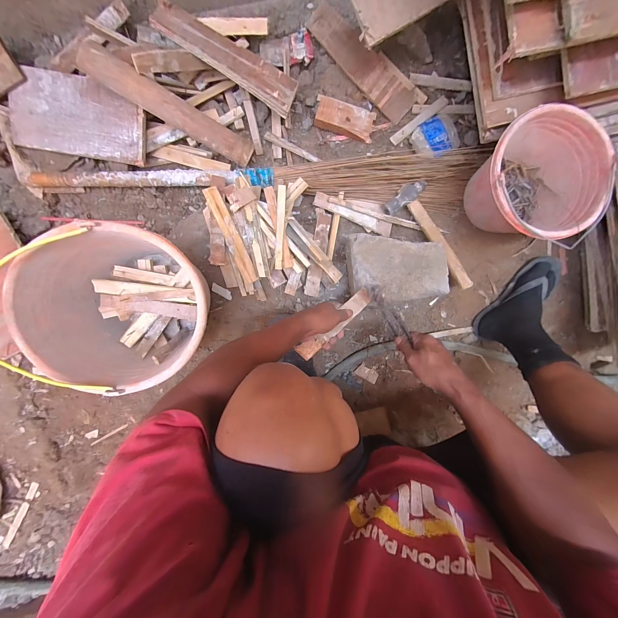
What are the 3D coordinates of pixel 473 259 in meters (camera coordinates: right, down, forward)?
(0.434, -0.130, 0.688)

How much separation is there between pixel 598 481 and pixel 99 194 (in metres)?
1.117

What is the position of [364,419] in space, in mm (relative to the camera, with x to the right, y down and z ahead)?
(149, 296, 698)

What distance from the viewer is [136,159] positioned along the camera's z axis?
618mm

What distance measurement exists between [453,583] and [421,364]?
0.873 ft

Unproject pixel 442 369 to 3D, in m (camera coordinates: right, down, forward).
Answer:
(0.210, 0.095, 0.409)

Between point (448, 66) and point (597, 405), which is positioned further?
point (448, 66)

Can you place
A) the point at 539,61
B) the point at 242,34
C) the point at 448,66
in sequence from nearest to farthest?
the point at 539,61, the point at 242,34, the point at 448,66

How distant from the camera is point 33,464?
670 millimetres

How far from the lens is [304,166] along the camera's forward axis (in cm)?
63.2

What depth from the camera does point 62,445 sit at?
0.679 m

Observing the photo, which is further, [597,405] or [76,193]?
[76,193]

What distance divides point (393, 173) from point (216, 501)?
714 millimetres

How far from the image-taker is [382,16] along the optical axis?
52.0 cm

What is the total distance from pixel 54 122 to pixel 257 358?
30.54 inches

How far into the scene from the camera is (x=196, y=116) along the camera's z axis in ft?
1.902

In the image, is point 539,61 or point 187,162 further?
point 187,162

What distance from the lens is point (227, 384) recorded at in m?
0.307

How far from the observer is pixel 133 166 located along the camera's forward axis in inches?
25.49

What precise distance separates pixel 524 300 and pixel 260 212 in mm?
687

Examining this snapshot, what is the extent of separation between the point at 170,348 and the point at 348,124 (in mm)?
681

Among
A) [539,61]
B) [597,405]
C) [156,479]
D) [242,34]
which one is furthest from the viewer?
[242,34]

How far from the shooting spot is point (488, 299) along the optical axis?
2.352 feet
